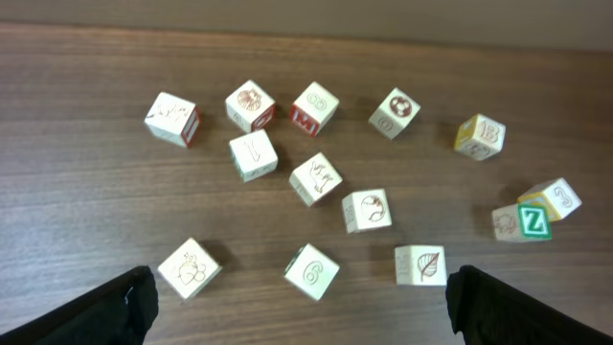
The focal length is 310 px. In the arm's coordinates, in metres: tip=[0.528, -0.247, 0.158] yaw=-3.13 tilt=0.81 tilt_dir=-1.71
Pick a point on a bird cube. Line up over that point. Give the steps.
Bird cube: at (311, 269)
Going straight down, the gripper lands at: (271, 281)
Gap right in the image ≈ 0.027 m
Gap up in the image ≈ 0.010 m
Image right, in the arm's axes = (cos(yaw), sin(yaw)) = (cos(-3.13), sin(-3.13)) = (-1.000, -0.012)
Image up, in the arm's axes = (-sin(yaw), cos(yaw)) = (0.012, -1.000)
Move = gap right · image right + gap up · image up = 0.027 · (-1.000, -0.012) + 0.010 · (0.012, -1.000) = (-0.027, -0.010) m
Goal = tip + move = (0.528, -0.247) + (-0.027, -0.010) = (0.501, -0.257) m
Length of the move = √((-0.027)² + (-0.010)²) = 0.029 m
Lined up before moving (within 0.02 m)? 0.029 ≥ 0.02, so no
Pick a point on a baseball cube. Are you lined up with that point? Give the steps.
Baseball cube: at (188, 269)
Going straight down, the gripper lands at: (271, 281)
Gap right in the image ≈ -0.061 m
Gap up in the image ≈ 0.008 m
Image right, in the arm's axes = (cos(yaw), sin(yaw)) = (cos(-3.13), sin(-3.13)) = (-1.000, -0.012)
Image up, in the arm's axes = (-sin(yaw), cos(yaw)) = (0.012, -1.000)
Move = gap right · image right + gap up · image up = -0.061 · (-1.000, -0.012) + 0.008 · (0.012, -1.000) = (0.061, -0.007) m
Goal = tip + move = (0.528, -0.247) + (0.061, -0.007) = (0.589, -0.254) m
Length of the move = √(0.061² + (-0.007)²) = 0.061 m
Lined up (within 0.02 m)? 0.061 ≥ 0.02, so no
